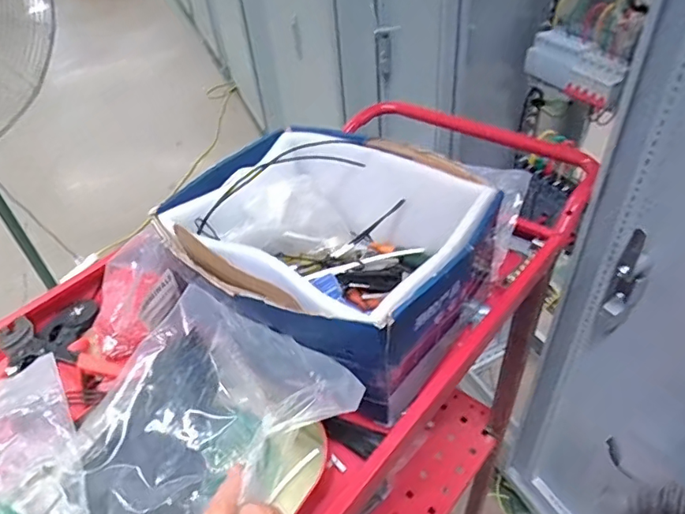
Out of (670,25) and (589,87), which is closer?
(670,25)

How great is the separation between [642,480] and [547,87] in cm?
68.2

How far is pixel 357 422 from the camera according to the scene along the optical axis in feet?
1.511

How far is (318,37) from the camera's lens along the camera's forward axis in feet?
4.983

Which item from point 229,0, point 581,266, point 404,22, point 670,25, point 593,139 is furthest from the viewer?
point 229,0

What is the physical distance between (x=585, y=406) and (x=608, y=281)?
249 mm

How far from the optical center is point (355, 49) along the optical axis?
55.16 inches

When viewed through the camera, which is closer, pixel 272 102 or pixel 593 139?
pixel 593 139

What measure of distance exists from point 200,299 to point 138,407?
11.0 cm

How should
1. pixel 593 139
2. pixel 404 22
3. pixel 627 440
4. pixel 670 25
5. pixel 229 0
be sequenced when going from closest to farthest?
pixel 670 25, pixel 627 440, pixel 593 139, pixel 404 22, pixel 229 0

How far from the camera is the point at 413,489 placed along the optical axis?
0.773 m

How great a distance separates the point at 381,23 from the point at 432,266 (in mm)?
1080

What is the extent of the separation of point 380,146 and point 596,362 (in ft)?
1.626

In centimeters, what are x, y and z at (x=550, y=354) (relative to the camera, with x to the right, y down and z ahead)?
(33.9, 15.9, 85.3)

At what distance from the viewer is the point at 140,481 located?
0.397 metres

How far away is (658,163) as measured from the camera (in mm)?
583

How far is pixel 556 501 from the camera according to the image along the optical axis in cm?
102.9

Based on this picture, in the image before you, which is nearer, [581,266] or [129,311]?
[129,311]

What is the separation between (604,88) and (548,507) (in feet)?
2.642

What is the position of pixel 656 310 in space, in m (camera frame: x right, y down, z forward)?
(0.409, 0.069, 0.680)

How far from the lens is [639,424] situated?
0.776 meters

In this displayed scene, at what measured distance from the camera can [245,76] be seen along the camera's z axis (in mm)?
2553

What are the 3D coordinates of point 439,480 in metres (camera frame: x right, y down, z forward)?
(0.145, 0.337, 0.787)
